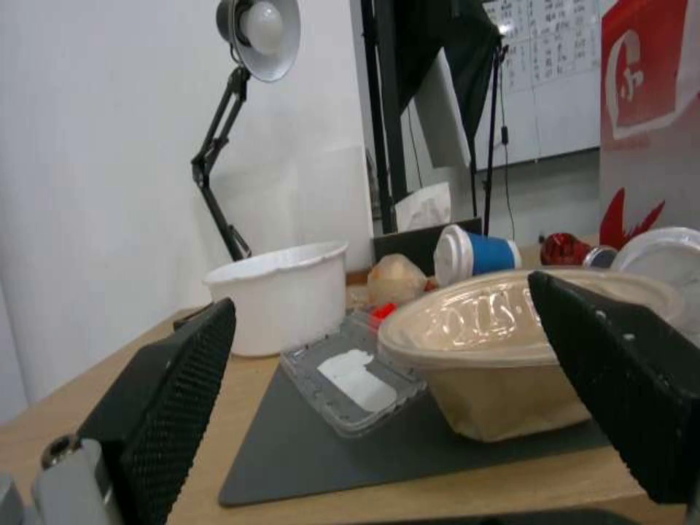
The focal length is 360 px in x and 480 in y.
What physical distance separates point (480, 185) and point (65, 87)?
2695mm

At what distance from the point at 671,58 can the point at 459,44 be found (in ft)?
3.420

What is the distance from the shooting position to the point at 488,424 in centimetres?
24.8

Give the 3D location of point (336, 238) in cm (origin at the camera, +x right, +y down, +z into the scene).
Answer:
(-3.4, -5.4, 81.3)

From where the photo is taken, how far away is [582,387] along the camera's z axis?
96mm

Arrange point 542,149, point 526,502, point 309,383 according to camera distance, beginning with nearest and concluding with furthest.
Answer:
point 526,502 < point 309,383 < point 542,149

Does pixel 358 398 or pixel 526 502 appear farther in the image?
pixel 358 398

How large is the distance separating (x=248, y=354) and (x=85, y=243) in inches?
25.04

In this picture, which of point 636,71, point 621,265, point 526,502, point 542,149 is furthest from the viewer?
point 542,149

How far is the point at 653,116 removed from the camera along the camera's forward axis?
0.439 m

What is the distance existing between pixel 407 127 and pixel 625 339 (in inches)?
106.53

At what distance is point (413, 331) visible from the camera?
0.305 metres

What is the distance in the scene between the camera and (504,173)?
2.918 m

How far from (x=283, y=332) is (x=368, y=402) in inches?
7.50

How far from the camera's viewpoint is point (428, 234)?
28.84 inches

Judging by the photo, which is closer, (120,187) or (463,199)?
(120,187)

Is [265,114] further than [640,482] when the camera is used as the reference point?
Yes

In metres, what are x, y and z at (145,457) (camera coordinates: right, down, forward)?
(-0.043, 0.030, 0.074)

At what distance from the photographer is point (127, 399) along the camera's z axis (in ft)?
0.256

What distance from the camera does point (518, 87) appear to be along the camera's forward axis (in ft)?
8.229

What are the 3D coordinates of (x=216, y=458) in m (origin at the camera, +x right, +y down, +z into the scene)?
(-0.122, 0.127, 0.320)

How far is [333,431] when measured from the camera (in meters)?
0.314

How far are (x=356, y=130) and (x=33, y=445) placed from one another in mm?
686
